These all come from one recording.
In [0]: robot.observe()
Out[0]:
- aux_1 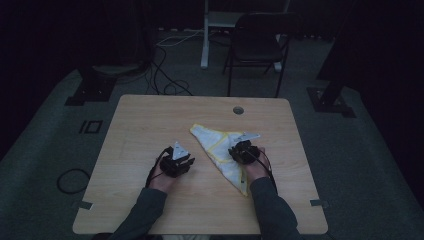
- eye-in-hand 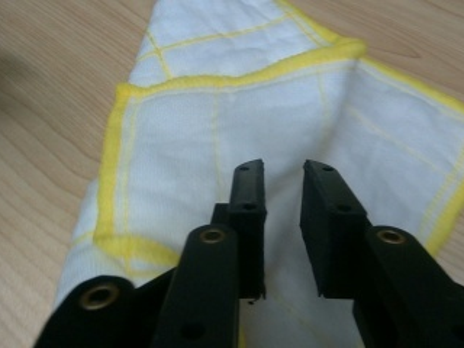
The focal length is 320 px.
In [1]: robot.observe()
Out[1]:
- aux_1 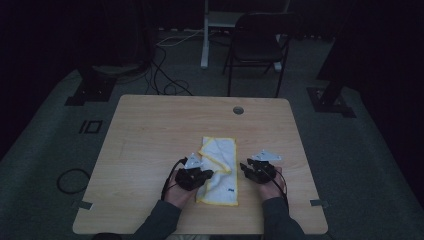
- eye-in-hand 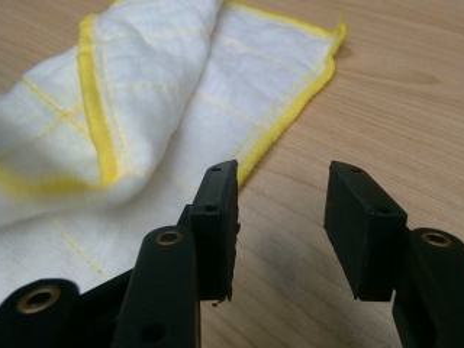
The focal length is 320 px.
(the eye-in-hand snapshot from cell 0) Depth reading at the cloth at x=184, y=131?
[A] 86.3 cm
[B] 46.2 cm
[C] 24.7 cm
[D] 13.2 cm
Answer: D
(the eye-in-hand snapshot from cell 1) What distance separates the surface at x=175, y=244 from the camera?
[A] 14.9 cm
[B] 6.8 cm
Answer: B
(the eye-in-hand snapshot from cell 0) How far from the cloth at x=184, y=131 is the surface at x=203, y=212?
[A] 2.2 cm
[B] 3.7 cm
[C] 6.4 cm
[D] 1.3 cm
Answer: B
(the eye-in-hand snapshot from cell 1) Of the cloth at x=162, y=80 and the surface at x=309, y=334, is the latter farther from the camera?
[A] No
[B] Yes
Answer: A
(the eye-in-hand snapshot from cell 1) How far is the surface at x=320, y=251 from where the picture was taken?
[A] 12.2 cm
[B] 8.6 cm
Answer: A
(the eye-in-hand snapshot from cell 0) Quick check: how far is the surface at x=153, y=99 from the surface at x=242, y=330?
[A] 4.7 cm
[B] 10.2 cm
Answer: B
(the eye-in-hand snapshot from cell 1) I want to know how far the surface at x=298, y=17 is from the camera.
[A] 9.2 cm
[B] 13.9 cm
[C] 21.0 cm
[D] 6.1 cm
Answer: C
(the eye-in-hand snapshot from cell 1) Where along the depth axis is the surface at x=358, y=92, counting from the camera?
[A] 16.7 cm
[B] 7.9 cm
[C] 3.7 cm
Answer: A
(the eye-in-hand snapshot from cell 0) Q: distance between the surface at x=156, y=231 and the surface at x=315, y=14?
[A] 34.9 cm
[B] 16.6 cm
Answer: B
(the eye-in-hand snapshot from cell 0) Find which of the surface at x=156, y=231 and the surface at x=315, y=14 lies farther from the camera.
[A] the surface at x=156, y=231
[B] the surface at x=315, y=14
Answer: B
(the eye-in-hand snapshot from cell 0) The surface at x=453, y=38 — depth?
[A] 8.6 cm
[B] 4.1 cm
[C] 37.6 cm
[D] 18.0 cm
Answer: D
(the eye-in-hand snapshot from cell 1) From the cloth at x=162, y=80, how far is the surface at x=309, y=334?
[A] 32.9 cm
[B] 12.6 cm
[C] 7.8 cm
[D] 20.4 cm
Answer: B
